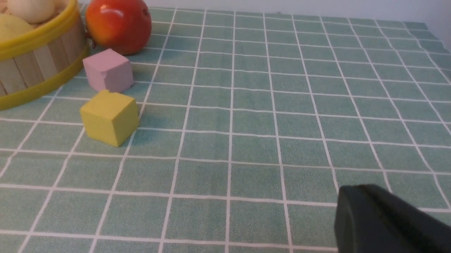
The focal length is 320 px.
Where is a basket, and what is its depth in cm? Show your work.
Position in the image: (35, 59)
Edges: (24, 33), (58, 86)
Size in pixels = √((58 - 24)² + (86 - 33)²) = 63 px
Physical size ≈ 7.3 cm
Distance from the camera = focal length · physical size / size in pixels = 320 · 7.3 / 63 = 37.1 cm
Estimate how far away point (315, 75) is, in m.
0.436
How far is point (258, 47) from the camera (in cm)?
48.1
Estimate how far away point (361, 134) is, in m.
0.354
